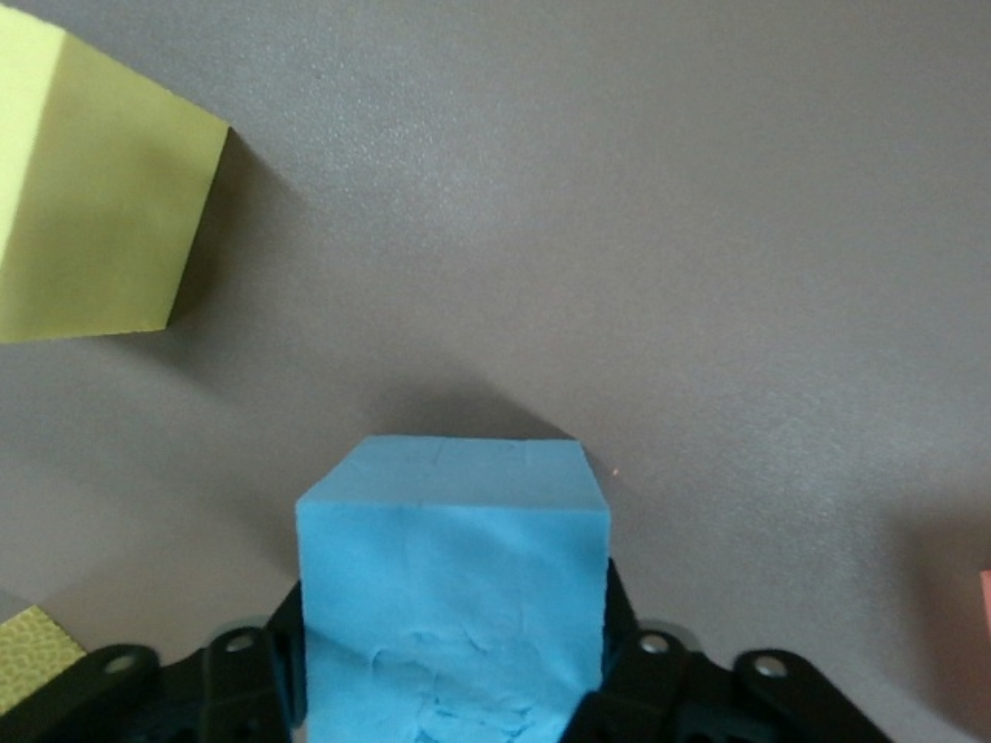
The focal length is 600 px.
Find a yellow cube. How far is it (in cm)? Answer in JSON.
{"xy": [109, 158], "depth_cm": 12.8}
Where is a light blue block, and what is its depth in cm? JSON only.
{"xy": [456, 553], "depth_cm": 11.5}
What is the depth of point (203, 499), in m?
0.181
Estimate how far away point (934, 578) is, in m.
0.173
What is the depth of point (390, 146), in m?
0.165
